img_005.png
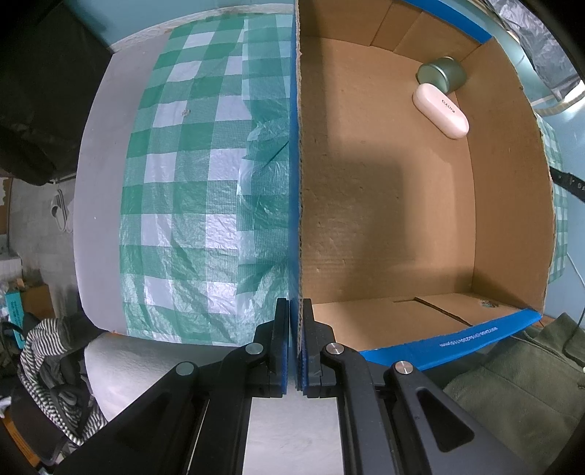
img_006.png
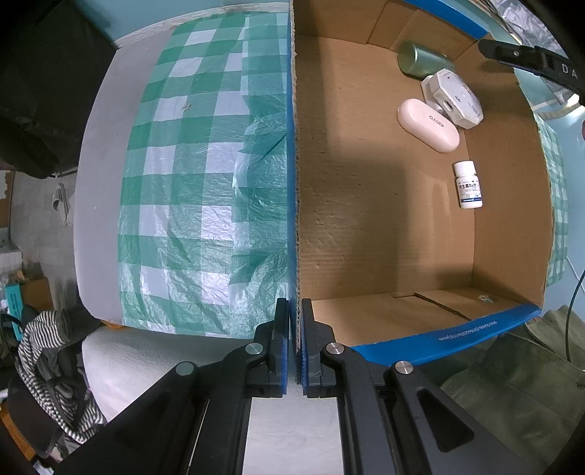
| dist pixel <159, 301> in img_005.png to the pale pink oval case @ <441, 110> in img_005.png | 0.343 m. |
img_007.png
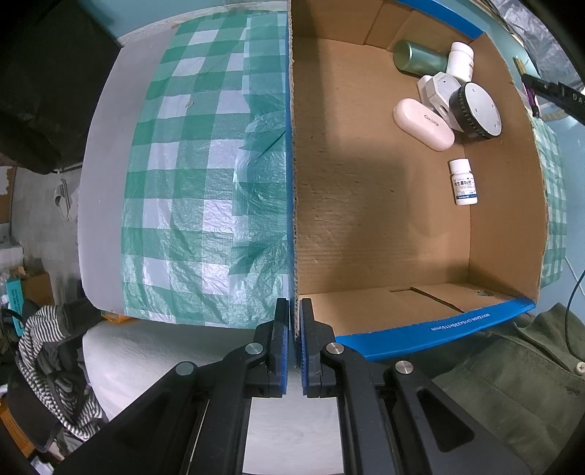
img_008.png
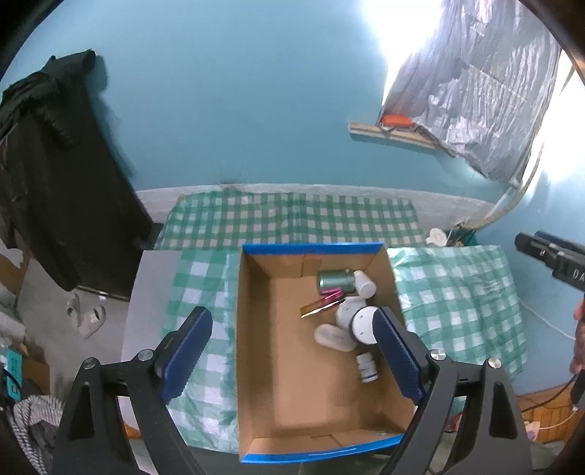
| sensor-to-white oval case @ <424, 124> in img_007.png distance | 0.167 m. |
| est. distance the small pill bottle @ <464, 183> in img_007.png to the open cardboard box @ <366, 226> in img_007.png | 0.124 m. |
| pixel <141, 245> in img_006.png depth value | 0.183 m. |
